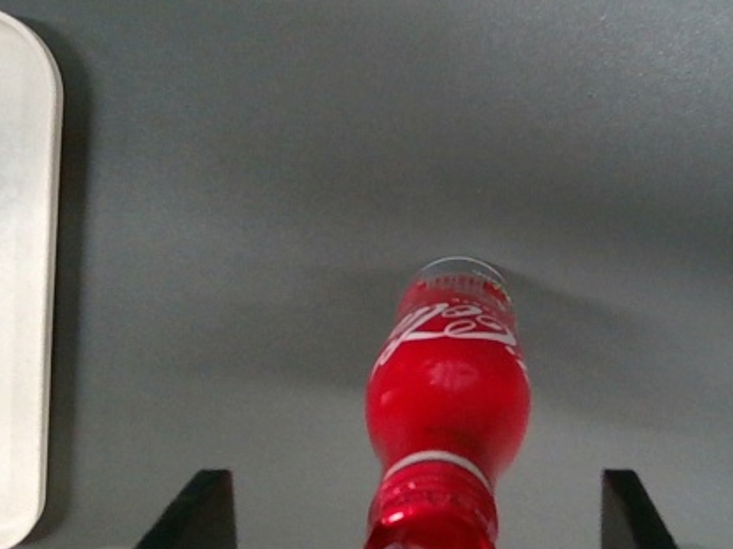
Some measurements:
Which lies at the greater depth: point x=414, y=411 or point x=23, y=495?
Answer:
point x=23, y=495
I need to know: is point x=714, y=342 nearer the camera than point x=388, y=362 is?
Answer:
no
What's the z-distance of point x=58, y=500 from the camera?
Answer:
365 millimeters
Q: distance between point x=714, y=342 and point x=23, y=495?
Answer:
348 millimeters
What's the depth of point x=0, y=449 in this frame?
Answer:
362 millimeters
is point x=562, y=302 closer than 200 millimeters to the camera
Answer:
no
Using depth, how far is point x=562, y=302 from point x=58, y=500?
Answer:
272 millimeters
